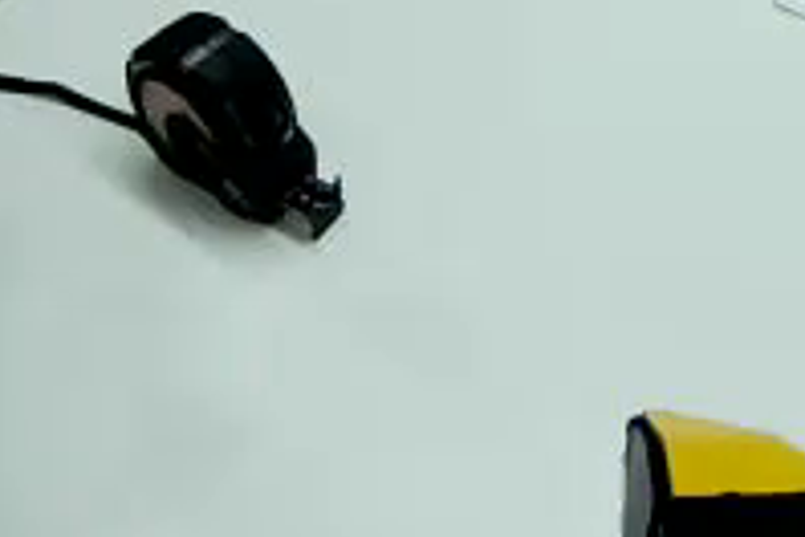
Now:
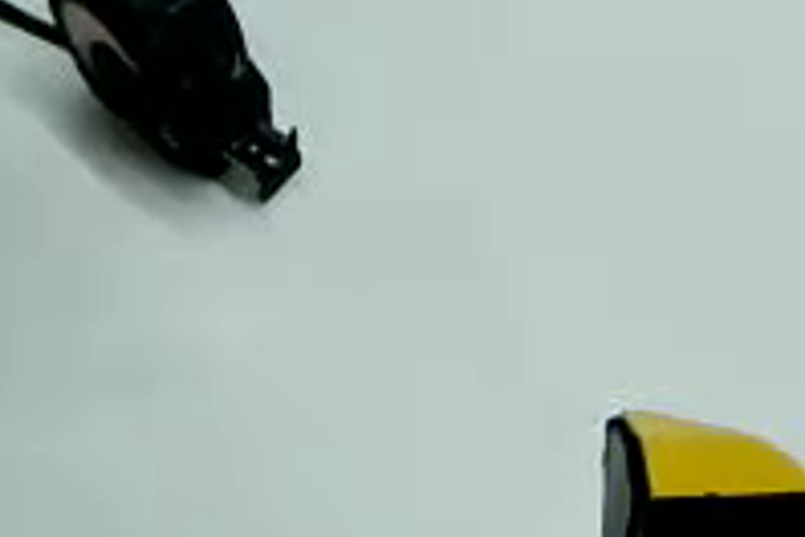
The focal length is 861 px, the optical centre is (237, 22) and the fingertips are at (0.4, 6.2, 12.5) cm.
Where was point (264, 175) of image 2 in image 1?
[314, 218]
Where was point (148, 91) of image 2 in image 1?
[217, 153]
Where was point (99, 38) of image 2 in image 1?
[177, 110]
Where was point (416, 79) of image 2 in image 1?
[437, 141]
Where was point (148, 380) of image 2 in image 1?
[209, 416]
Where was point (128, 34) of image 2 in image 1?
[204, 104]
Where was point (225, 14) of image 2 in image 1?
[279, 86]
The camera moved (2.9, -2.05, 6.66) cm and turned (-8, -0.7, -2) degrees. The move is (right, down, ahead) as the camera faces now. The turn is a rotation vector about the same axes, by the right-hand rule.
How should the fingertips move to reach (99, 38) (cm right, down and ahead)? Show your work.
Same point in image 1: (177, 110)
Lens distortion: small
Without the rotation = (177, 110) rotated by (8, 0.7, 2) degrees = (187, -12)
Disparity in x = 187 − 99 = 88 px
Pixels from centre = 187 − 237 = -50 px
Depth = (focal length × move right − pixels from centre × move ahead) / disparity = (861 × 2.9 − (-50) × 6.66) / 88 = (2496.9 − (-333)) / 88 = 2829.9 / 88 = 32.2 cm
Right of the camera = (x − centre x) × depth / focal length = (99 − 237) × 32.2 / 861 = -5.2 cm
Down from the camera = (y − centre y) × depth / focal length = (38 − 22) × 32.2 / 861 = 0.6 cm
From the fingertips = (right, down, depth) − fingertips = (-5.2, 0.6, 32.2) − (0.4, 6.2, 12.5) = (-5.6, -5.6, 19.7) cm
Would the fingertips close on that exact spot? no
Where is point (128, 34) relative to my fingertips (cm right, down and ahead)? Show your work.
Same point in image 1: (204, 104)
Lens distortion: small
Without the rotation = (204, 104) rotated by (8, 0.7, 2) degrees = (214, -17)
Disparity in x = 214 − 128 = 86 px
Pixels from centre = 214 − 237 = -23 px
Depth = (focal length × move right − pixels from centre × move ahead) / disparity = (861 × 2.9 − (-23) × 6.66) / 86 = (2496.9 − (-153.18)) / 86 = 2650.08 / 86 = 30.8 cm
Right of the camera = (x − centre x) × depth / focal length = (128 − 237) × 30.8 / 861 = -3.9 cm
Down from the camera = (y − centre y) × depth / focal length = (34 − 22) × 30.8 / 861 = 0.4 cm
From the fingertips = (right, down, depth) − fingertips = (-3.9, 0.4, 30.8) − (0.4, 6.2, 12.5) = (-4.3, -5.8, 18.3) cm
Would the fingertips close on that exact spot? no
